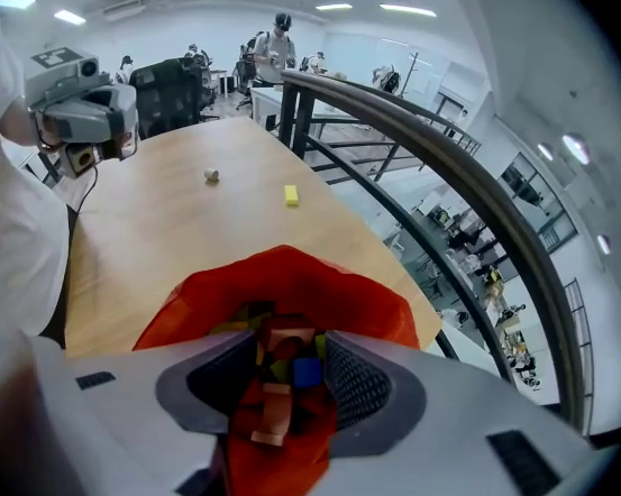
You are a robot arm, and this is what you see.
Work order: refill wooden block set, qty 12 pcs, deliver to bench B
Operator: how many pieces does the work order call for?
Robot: The work order calls for 12 pcs.
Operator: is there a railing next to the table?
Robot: Yes, a dark railing runs along the right side of the table.
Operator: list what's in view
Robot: A wooden table, a red bag holding blocks, a yellow block, a small cylinder, a second gripper, a dark railing, office chairs and several people.
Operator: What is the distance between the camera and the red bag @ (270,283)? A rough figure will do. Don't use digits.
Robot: eleven centimetres
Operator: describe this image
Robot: A wrist or hand-held gripper camera looks over a red bag of colored blocks at a wooden table, with people working in a bright office and a railing overlooking a lower floor.
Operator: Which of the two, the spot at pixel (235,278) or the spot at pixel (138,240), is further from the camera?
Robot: the spot at pixel (138,240)
